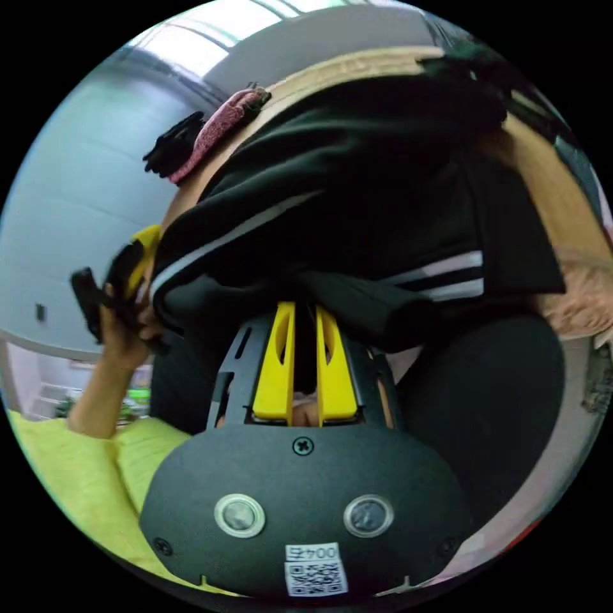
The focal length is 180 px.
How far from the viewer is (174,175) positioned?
2.019 feet
